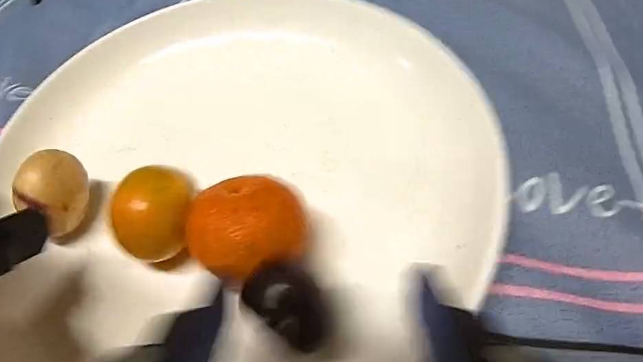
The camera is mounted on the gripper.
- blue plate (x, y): Can't see any blue plate.
- distance camera to the yellow-orange fruit near 152,211 (mm): 148
- white plate pixel: 262,77
